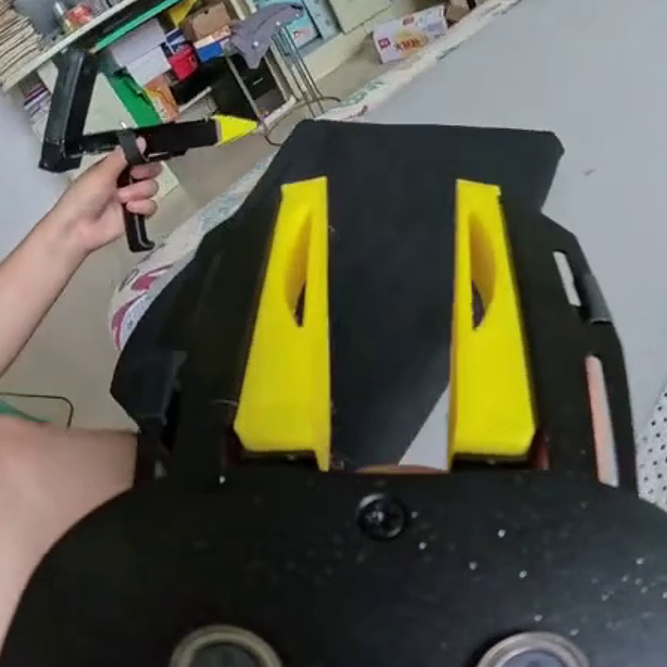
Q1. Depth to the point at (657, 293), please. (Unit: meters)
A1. 0.225 m

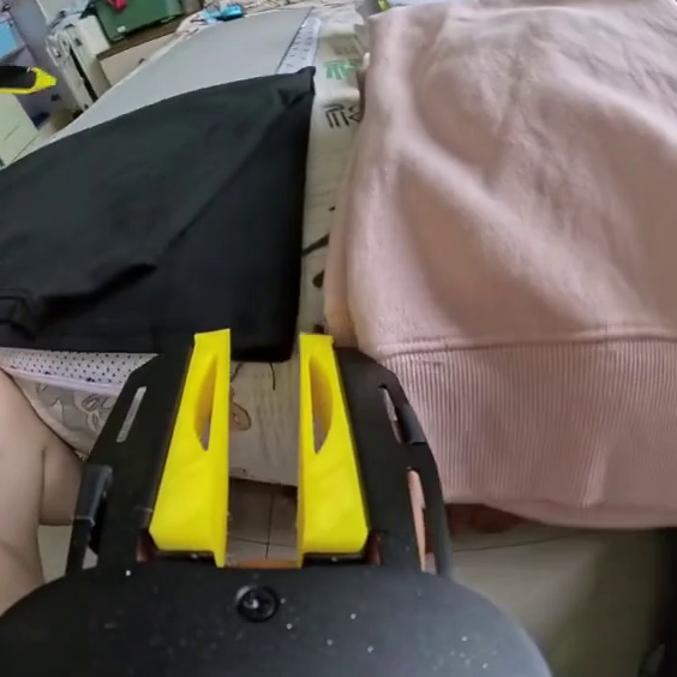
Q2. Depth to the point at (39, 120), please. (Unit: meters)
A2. 1.560 m

